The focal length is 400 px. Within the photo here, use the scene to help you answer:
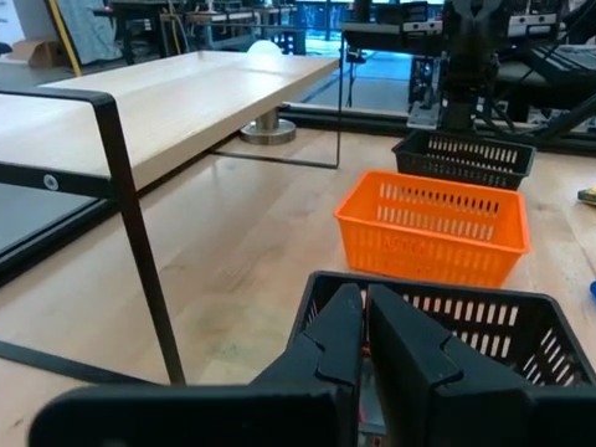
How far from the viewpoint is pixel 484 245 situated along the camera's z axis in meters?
0.29

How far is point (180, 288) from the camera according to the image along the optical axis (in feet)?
1.14

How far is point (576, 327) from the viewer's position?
0.962ft

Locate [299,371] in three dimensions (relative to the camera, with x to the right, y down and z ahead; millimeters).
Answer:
(0, 23, 61)

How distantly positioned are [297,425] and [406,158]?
477 mm

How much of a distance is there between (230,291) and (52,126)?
0.571 ft

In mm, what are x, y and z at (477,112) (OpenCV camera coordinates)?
(302, -187, 657)

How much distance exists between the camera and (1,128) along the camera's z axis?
0.24 m

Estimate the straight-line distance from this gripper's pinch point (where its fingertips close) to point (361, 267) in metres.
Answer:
0.25

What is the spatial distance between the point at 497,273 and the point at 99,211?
404mm

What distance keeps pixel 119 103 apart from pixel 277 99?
0.12 meters

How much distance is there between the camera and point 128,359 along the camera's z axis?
28.2 cm

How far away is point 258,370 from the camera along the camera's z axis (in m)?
0.27

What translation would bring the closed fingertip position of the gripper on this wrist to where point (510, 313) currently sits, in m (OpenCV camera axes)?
(0.119, 0.038, 0.139)

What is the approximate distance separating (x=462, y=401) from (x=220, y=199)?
466 millimetres

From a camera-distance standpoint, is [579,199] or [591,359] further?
[579,199]

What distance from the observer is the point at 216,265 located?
1.237 feet

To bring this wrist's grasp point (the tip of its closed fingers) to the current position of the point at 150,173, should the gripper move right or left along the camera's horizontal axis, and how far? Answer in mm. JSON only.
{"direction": "left", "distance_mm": 88}

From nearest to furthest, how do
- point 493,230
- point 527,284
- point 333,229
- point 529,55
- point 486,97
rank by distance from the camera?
point 527,284
point 493,230
point 333,229
point 486,97
point 529,55

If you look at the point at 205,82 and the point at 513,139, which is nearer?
the point at 205,82

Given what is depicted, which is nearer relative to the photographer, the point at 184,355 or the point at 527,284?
the point at 184,355

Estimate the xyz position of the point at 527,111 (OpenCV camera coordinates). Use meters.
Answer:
(0.521, -0.256, 0.879)

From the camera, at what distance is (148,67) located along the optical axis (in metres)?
0.44

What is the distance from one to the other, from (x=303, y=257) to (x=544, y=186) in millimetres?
361

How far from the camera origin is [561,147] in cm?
63.1

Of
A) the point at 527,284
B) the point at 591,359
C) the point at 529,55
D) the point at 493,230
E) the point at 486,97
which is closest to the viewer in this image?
the point at 591,359

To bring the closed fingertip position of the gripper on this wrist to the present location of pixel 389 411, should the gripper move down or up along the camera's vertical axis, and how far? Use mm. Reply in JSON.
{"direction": "down", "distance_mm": 20}
